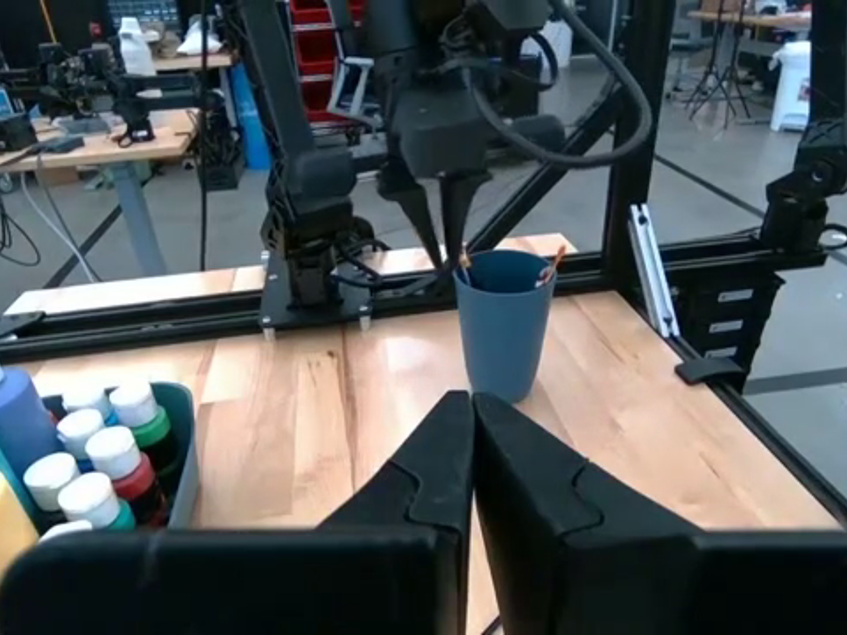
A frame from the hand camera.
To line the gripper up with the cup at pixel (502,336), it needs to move six centimetres right.
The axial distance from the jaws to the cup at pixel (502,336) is thirty-five centimetres.
